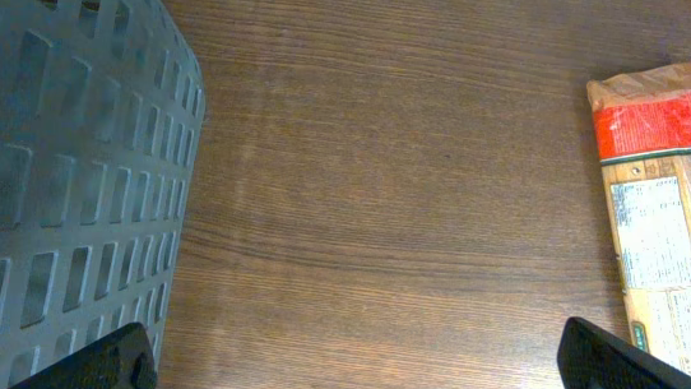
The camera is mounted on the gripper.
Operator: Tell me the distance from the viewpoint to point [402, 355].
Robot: 335 mm
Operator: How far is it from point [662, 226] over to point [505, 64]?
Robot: 175 mm
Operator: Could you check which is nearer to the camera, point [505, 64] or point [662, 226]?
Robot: Point [662, 226]
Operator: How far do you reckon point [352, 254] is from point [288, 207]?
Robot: 66 mm
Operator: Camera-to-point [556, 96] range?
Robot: 343 mm
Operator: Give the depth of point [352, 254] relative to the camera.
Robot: 341 mm
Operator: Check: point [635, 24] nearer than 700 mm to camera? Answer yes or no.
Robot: Yes
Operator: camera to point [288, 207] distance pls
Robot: 345 mm
